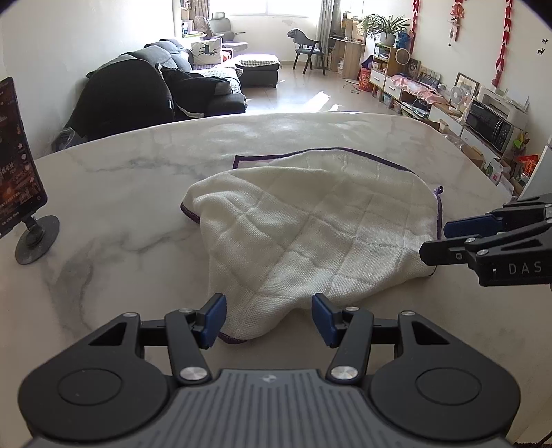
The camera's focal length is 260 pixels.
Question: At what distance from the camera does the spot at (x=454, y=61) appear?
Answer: 163.6 cm

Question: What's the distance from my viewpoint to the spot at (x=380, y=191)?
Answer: 29.0 cm

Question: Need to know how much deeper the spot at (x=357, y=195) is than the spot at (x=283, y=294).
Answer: 10.0 cm

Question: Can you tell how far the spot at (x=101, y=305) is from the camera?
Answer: 18.5 cm

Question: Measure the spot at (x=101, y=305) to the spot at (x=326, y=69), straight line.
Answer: 501.2 cm

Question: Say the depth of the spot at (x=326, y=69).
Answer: 389.3 cm

